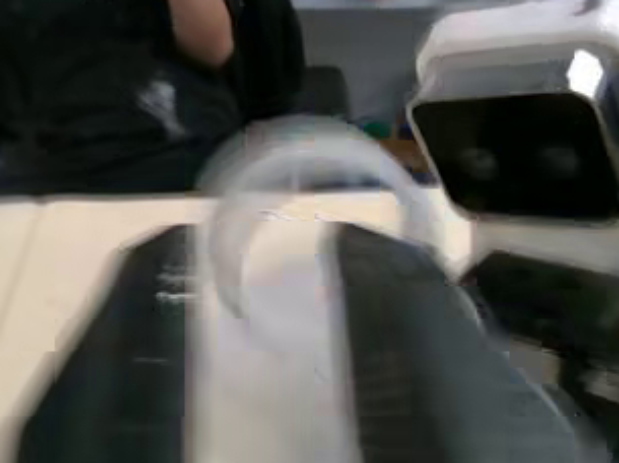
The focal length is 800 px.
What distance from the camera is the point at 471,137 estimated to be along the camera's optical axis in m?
0.18

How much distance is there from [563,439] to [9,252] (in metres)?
0.52

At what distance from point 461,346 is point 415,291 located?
1.1 centimetres

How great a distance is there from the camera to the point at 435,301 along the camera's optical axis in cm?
8.5

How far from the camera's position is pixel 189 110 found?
3.229ft

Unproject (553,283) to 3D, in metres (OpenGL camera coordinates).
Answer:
(0.053, -0.011, -0.188)

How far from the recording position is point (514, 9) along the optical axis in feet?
0.58

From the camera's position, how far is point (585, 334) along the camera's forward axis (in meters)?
0.17

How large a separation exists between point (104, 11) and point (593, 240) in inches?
33.49

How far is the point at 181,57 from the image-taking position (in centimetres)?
99.0

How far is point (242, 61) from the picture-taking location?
104.9cm

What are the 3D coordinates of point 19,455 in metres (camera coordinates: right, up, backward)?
(-0.024, -0.019, -0.063)

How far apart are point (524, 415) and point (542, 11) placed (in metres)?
0.12

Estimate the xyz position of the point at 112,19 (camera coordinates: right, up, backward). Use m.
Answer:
(-0.239, 0.259, -0.945)

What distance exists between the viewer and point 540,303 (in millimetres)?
182

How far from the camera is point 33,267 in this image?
0.53 m
